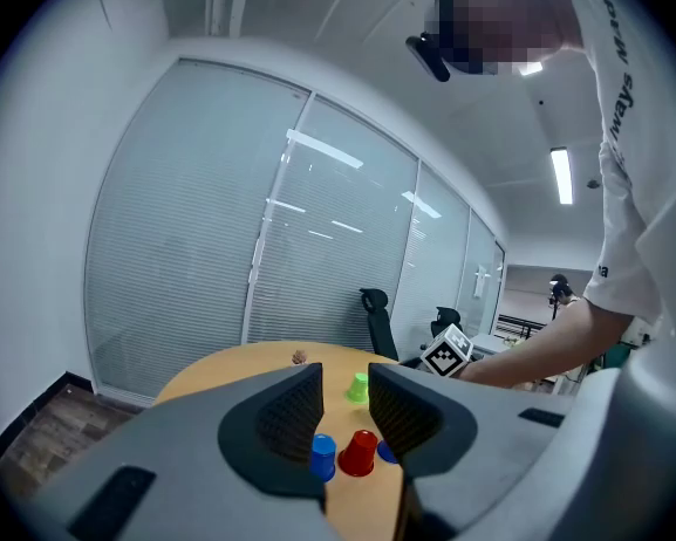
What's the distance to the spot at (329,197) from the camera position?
1084 mm.
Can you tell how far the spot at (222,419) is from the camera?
Depth: 49 mm.
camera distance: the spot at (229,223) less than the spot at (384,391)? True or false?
false
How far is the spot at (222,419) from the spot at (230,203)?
Best guess: 1048 mm.
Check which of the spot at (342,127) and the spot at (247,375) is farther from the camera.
The spot at (342,127) is the more distant one.
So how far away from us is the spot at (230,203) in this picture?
Somewhere near 847 mm.
